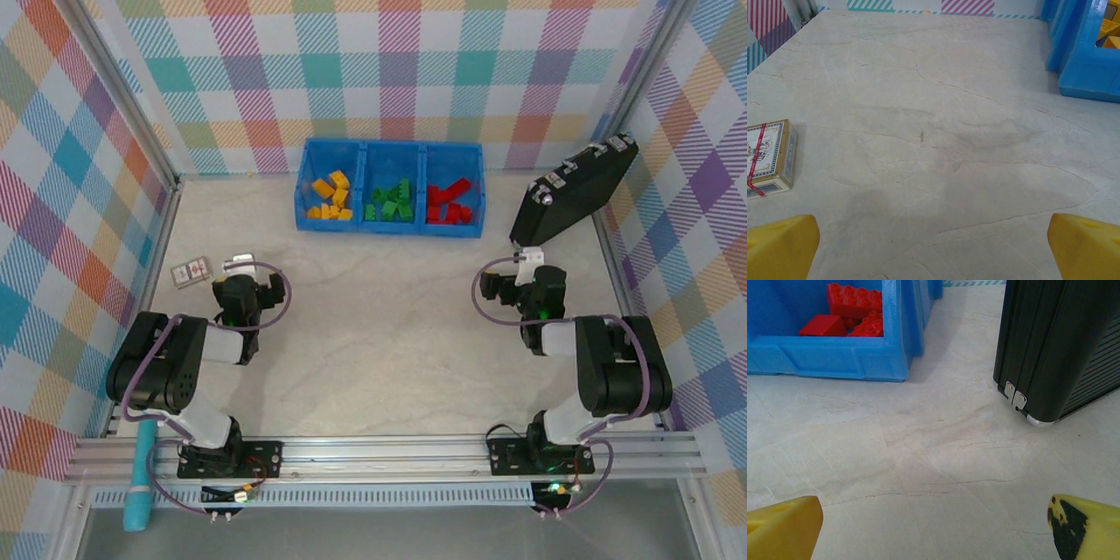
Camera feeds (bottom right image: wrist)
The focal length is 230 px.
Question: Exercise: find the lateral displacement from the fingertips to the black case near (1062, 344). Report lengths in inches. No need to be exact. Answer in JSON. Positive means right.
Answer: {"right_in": 3}

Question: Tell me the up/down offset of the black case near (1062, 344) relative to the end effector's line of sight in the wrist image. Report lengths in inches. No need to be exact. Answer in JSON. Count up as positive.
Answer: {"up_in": 2}

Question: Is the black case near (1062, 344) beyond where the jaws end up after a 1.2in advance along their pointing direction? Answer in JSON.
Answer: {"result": true}

